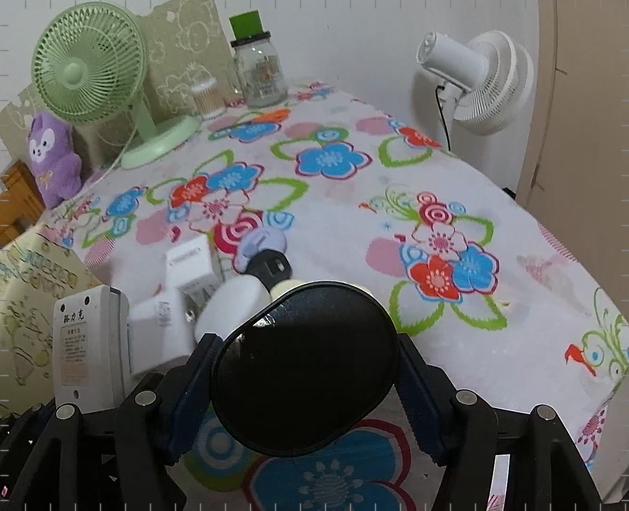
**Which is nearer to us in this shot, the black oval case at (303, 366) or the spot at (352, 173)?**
black oval case at (303, 366)

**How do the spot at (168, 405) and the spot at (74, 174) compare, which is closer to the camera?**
spot at (168, 405)

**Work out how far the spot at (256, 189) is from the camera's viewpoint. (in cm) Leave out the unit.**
29.1

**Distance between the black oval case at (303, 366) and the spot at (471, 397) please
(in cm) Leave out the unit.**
5.6

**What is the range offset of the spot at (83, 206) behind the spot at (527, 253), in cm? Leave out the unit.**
21.3

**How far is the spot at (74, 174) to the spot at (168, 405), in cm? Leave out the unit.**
61.9

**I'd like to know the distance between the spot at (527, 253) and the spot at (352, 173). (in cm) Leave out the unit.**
17.7

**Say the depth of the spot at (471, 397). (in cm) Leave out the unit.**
7.0

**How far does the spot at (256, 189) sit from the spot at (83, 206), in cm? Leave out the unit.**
35.6

